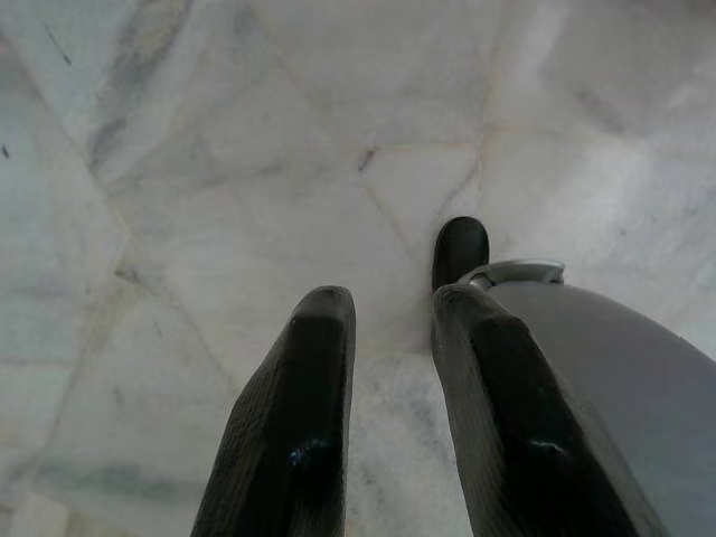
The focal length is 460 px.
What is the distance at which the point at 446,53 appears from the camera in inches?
24.01

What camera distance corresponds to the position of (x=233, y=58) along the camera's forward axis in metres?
0.634

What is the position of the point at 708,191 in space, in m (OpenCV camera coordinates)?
(0.466, -0.094, 0.596)

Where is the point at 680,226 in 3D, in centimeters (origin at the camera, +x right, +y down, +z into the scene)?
(43.1, -4.9, 60.0)

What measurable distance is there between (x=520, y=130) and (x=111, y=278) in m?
0.630

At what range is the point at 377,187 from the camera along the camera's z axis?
0.621m

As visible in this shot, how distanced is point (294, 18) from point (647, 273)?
593mm

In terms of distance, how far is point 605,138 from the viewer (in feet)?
1.983

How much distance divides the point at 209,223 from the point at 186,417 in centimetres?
29.2

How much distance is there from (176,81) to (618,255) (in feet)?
2.175

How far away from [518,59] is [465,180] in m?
0.176

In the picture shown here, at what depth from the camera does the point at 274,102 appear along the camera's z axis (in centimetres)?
63.0

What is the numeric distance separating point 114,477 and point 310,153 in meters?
0.568

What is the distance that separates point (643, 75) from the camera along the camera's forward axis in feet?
1.972

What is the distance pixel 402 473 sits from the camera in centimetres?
62.9

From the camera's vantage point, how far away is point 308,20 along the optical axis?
2.037 feet

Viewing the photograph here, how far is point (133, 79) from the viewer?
65.7 centimetres

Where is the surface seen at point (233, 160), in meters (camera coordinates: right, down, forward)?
(-0.178, -0.146, 0.642)
